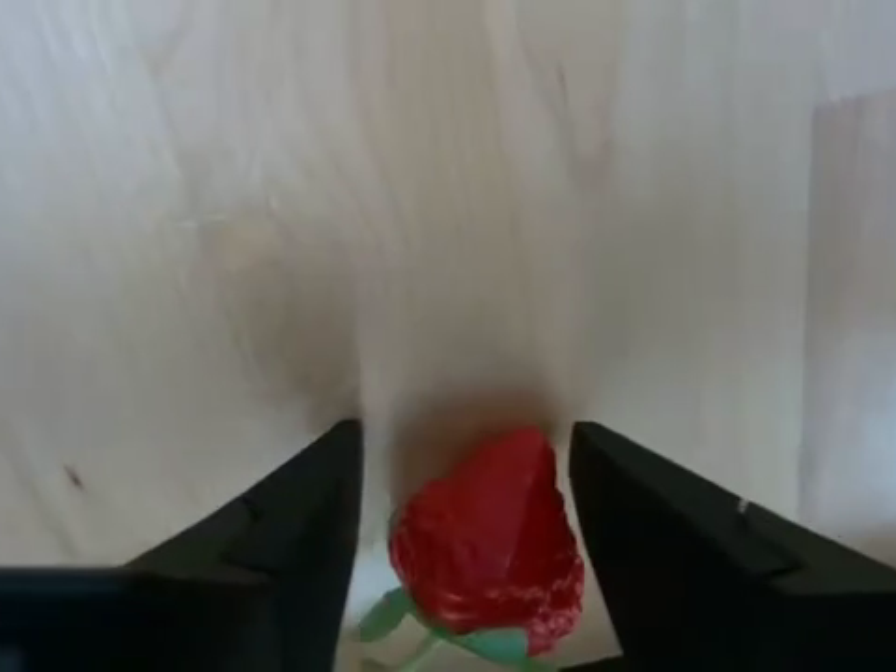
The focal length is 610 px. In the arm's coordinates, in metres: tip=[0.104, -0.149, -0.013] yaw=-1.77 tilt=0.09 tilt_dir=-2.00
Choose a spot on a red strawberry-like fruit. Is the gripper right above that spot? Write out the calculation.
Red strawberry-like fruit: pixel (488, 562)
Spot straight below the gripper: (451, 448)
Offset right in the picture ≈ 0.001 m
Offset up in the picture ≈ -0.006 m
Picture right, in the arm's axes = (cos(yaw), sin(yaw)) = (cos(-1.77), sin(-1.77)) = (-0.198, -0.980)
Picture up, in the arm's axes = (-sin(yaw), cos(yaw)) = (0.980, -0.198)
Move = offset right * picture right + offset up * picture up = 0.001 * (-0.198, -0.980) + (-0.006) * (0.980, -0.198) = (-0.006, 0.000) m
Target = tip + move = (0.104, -0.149) + (-0.006, 0.000) = (0.098, -0.149) m
Length of the move = sqrt((-0.006)^2 + 0.000^2) = 0.006 m
Lined up (within 0.02 m)? 0.006 < 0.02, so yes
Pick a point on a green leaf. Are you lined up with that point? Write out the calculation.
Green leaf: pixel (499, 644)
Spot straight below the gripper: (451, 448)
Offset right in the picture ≈ 0.004 m
Offset up in the picture ≈ -0.022 m
Picture right, in the arm's axes = (cos(yaw), sin(yaw)) = (cos(-1.77), sin(-1.77)) = (-0.198, -0.980)
Picture up, in the arm's axes = (-sin(yaw), cos(yaw)) = (0.980, -0.198)
Move = offset right * picture right + offset up * picture up = 0.004 * (-0.198, -0.980) + (-0.022) * (0.980, -0.198) = (-0.022, 0.000) m
Target = tip + move = (0.104, -0.149) + (-0.022, 0.000) = (0.082, -0.149) m
Length of the move = sqrt((-0.022)^2 + 0.000^2) = 0.022 m
Lined up (within 0.02 m)? 0.022 >= 0.02, so no
